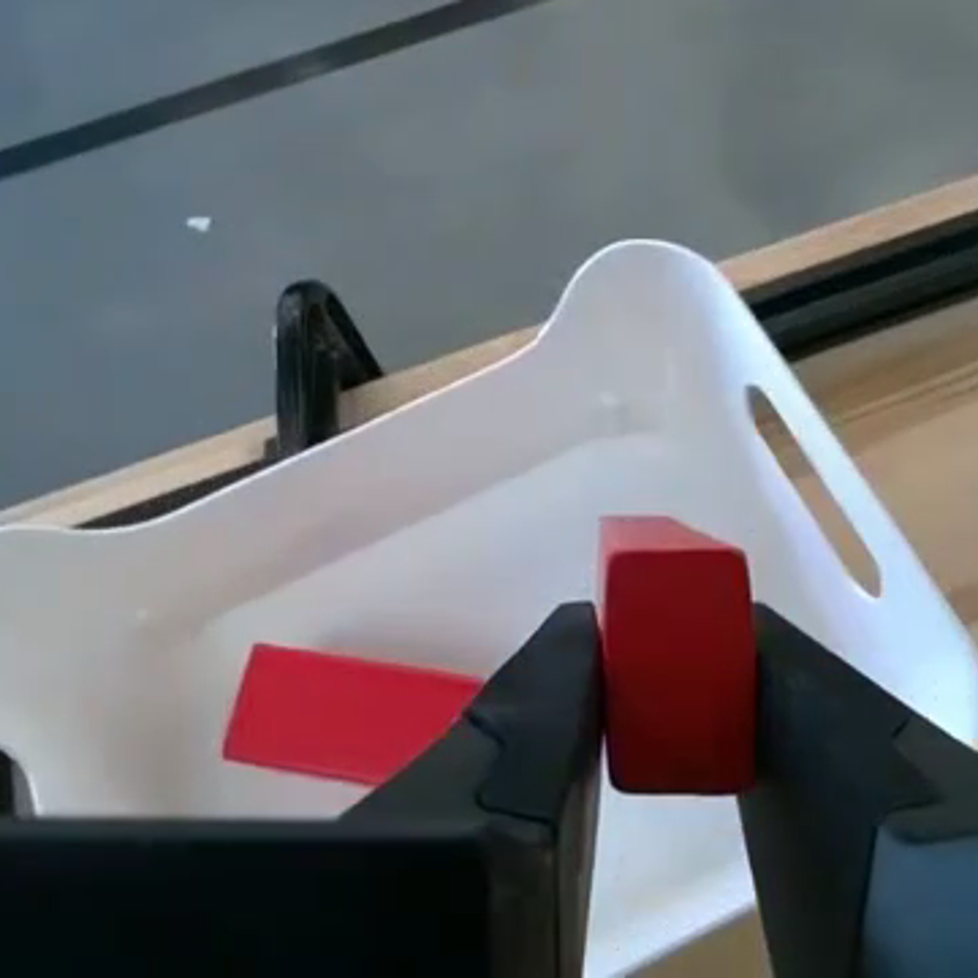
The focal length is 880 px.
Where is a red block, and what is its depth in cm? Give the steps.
Pixel: (675, 580)
Edge pixels: (604, 654), (753, 654)
Size in pixels = 753 - 604 = 149 px
Physical size ≈ 1.6 cm
Depth = focal length × physical size / size in pixels = 880 × 1.6 / 149 = 9.4 cm
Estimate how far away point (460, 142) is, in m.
1.55
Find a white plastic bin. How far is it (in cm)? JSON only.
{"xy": [403, 544], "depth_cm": 27.1}
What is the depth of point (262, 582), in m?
0.26
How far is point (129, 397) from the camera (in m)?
1.39
